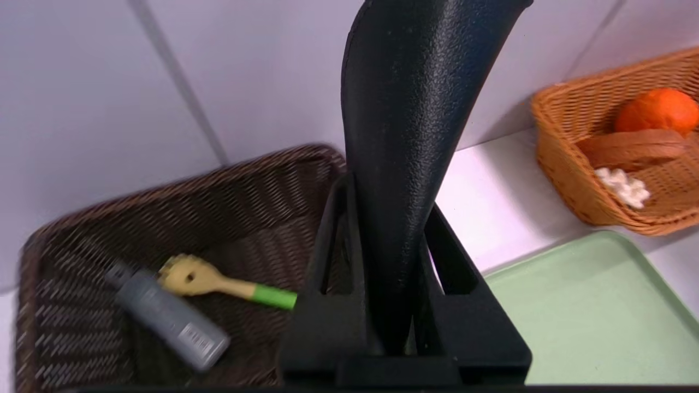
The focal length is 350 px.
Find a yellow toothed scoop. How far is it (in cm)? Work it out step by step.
Pixel: (190, 277)
Edges: (159, 271), (277, 288)
Apparent size = sqrt((277 - 159)^2 + (288 - 271)^2) = 119 px
Actual size: about 12.7 cm
Depth = focal length * actual size / apparent size = 350 * 12.7 / 119 = 37.4 cm
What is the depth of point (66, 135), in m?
0.256
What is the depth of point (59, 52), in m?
0.210
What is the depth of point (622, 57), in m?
0.422
